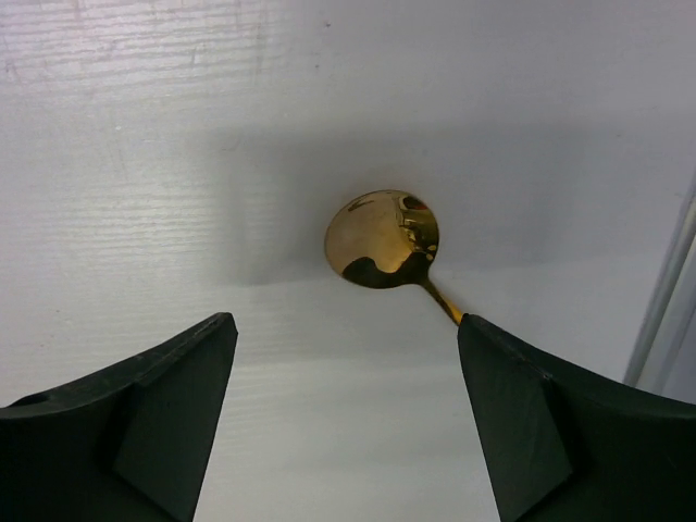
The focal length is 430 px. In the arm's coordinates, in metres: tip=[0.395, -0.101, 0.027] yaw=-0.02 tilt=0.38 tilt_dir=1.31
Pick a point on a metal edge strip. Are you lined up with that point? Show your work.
Metal edge strip: at (663, 315)
Spot straight below the gripper: (340, 287)
Offset right in the picture ≈ 0.151 m
Offset up in the picture ≈ -0.030 m
Picture right, in the arm's axes = (cos(yaw), sin(yaw)) = (cos(-0.02), sin(-0.02)) = (1.000, -0.020)
Picture up, in the arm's axes = (-sin(yaw), cos(yaw)) = (0.020, 1.000)
Move = offset right * picture right + offset up * picture up = 0.151 * (1.000, -0.020) + (-0.030) * (0.020, 1.000) = (0.150, -0.033) m
New position = tip + move = (0.395, -0.101) + (0.150, -0.033) = (0.545, -0.134) m
Length of the move = sqrt(0.150^2 + (-0.033)^2) = 0.154 m
Lined up (within 0.02 m)? 0.154 >= 0.02, so no
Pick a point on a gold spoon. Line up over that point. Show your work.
Gold spoon: at (381, 240)
Spot straight below the gripper: (340, 287)
Offset right in the picture ≈ 0.016 m
Offset up in the picture ≈ 0.019 m
Picture right, in the arm's axes = (cos(yaw), sin(yaw)) = (cos(-0.02), sin(-0.02)) = (1.000, -0.020)
Picture up, in the arm's axes = (-sin(yaw), cos(yaw)) = (0.020, 1.000)
Move = offset right * picture right + offset up * picture up = 0.016 * (1.000, -0.020) + 0.019 * (0.020, 1.000) = (0.016, 0.019) m
New position = tip + move = (0.395, -0.101) + (0.016, 0.019) = (0.411, -0.082) m
Length of the move = sqrt(0.016^2 + 0.019^2) = 0.025 m
Already lined up (within 0.02 m)? 0.025 >= 0.02, so no
